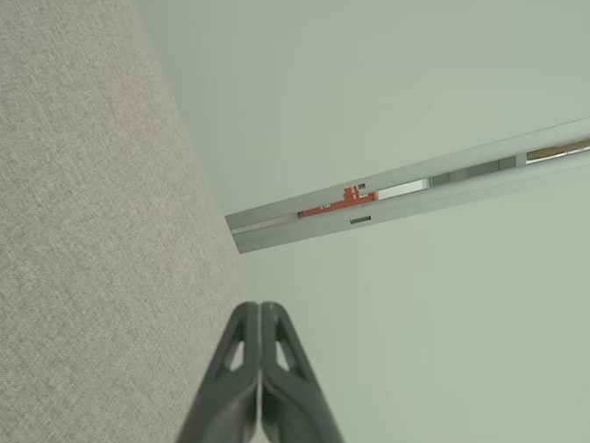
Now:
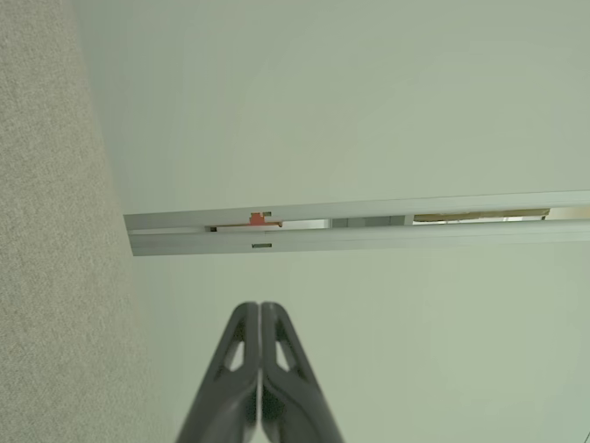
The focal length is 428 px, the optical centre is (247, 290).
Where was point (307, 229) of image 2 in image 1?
[405, 193]
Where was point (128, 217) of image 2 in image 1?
[229, 217]
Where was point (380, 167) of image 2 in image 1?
[477, 109]
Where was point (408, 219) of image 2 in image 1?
[521, 159]
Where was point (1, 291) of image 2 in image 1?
[129, 283]
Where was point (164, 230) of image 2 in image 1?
[259, 224]
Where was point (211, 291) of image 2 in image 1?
[315, 276]
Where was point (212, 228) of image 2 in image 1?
[304, 214]
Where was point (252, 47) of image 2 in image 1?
[316, 21]
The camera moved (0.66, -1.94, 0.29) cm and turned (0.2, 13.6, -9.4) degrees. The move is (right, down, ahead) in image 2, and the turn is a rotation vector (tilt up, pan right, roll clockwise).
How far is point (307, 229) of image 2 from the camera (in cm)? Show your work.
Same point in image 1: (405, 193)
Lens distortion: small
With the camera's turn undone = (405, 193) rotated by (-0.2, -13.6, 9.4) degrees = (310, 218)
Disparity in y = 218 - 229 = -11 px
Pixels from centre = 218 - 290 = -72 px
Depth = (focal length * move down - pixels from centre * move ahead) / disparity = (428 * (-1.94) - (-72) * 0.29) / (-11) = (-830.32 - (-20.88)) / (-11) = -809.44 / (-11) = 73.6 cm
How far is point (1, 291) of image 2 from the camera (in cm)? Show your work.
Same point in image 1: (129, 283)
Lens distortion: small
With the camera's turn undone = (129, 283) rotated by (-0.2, -13.6, 9.4) degrees = (13, 254)
Disparity in y = 254 - 291 = -37 px
Pixels from centre = 254 - 290 = -36 px
Depth = (focal length * move down - pixels from centre * move ahead) / disparity = (428 * (-1.94) - (-36) * 0.29) / (-37) = (-830.32 - (-10.44)) / (-37) = -819.88 / (-37) = 22.2 cm
